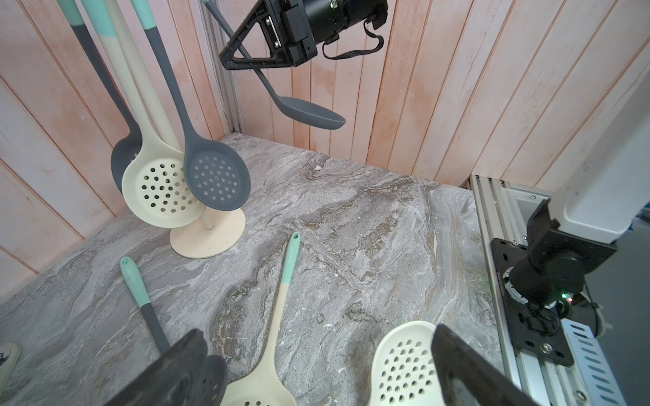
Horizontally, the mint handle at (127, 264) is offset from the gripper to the left.
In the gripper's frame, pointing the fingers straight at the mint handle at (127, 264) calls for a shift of 0.314 m left and 0.158 m down.
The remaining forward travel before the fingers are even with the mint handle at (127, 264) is 0.231 m.
